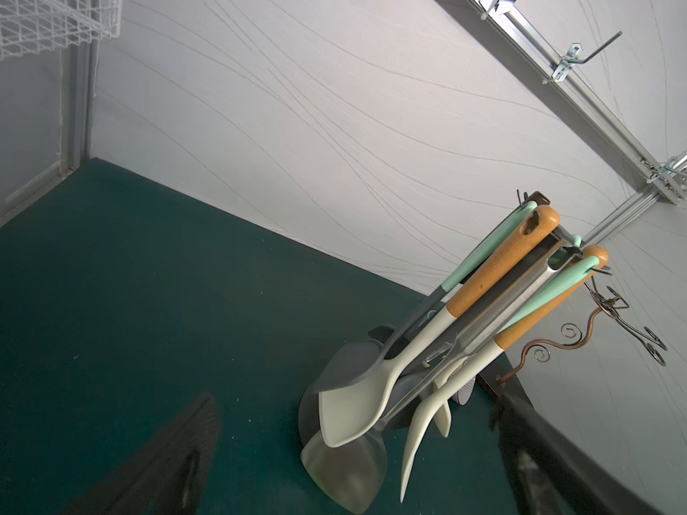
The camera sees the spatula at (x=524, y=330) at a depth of 0.272 m.
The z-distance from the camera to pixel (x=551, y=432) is 0.073 m.
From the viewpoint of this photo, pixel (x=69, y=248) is 0.428 m away.
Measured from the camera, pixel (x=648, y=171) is 0.609 m away.
